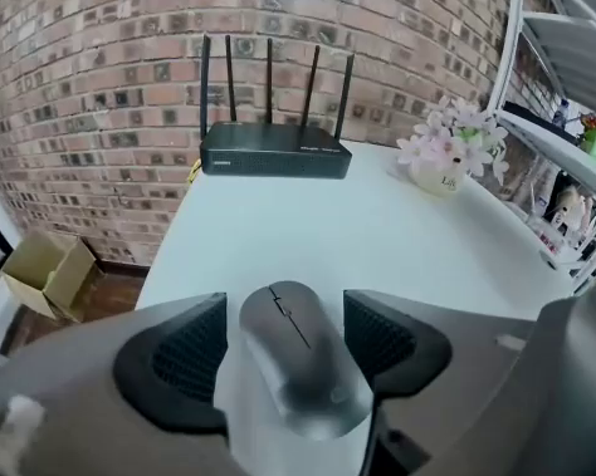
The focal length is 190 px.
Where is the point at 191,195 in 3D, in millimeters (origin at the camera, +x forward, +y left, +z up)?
(221, 138, 52)

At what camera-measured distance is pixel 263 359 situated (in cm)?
7.8

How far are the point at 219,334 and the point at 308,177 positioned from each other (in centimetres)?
26.8

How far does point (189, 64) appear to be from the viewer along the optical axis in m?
0.286

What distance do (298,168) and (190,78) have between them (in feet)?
1.226

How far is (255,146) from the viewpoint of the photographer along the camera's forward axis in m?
0.255

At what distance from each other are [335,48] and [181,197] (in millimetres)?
635

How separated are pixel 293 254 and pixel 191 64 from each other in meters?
0.491

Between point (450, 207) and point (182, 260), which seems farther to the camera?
point (450, 207)

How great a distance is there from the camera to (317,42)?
0.991 feet

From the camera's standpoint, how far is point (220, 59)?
0.972 ft

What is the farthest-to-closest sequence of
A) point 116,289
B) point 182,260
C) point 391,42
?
point 116,289
point 391,42
point 182,260

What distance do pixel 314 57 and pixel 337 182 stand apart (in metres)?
0.283

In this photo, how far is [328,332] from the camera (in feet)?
0.293

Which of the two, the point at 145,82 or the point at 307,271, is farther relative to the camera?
the point at 145,82

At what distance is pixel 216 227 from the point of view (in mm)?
193

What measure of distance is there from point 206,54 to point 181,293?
36.8 centimetres

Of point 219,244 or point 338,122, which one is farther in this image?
point 338,122

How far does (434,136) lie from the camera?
273 millimetres

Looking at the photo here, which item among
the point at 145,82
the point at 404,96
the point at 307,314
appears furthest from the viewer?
the point at 404,96

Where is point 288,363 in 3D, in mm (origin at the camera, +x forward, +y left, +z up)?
(76, 3, -53)

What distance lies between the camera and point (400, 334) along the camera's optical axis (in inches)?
2.36

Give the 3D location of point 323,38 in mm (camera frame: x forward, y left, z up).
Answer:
(296, -73, 462)
